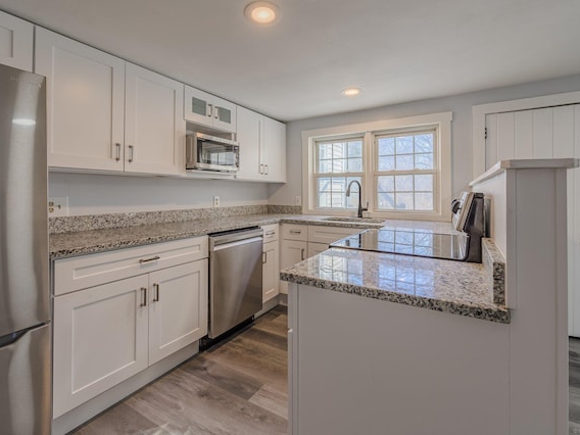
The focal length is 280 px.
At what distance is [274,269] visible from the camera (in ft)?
9.54

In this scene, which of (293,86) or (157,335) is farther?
(293,86)

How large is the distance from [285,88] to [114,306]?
2096mm

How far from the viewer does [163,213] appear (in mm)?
2517

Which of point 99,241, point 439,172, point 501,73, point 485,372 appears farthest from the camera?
point 439,172

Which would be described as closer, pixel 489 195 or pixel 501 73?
pixel 489 195

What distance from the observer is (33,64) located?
5.00ft

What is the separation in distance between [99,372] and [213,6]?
200 centimetres

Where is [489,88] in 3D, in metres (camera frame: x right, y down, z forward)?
(1.81, -1.17, 2.44)

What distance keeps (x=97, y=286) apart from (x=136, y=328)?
0.37 metres

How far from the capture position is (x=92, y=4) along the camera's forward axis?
142cm

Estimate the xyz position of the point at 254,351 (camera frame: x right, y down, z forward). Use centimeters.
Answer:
(-26, 103, 214)

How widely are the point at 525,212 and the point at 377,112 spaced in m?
2.65

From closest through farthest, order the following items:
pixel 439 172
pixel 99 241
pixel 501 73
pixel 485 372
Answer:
pixel 485 372
pixel 99 241
pixel 501 73
pixel 439 172

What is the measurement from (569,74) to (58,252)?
3.65 m

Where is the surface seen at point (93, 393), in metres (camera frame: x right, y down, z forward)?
(-1.03, 0.93, 1.51)

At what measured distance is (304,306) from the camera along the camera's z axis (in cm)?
98

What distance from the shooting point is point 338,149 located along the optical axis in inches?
135

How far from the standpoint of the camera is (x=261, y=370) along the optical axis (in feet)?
6.26

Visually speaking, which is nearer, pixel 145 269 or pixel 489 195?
pixel 489 195

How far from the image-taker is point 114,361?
62.9 inches

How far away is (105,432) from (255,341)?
1.08 m

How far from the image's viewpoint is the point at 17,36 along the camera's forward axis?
1.48 m
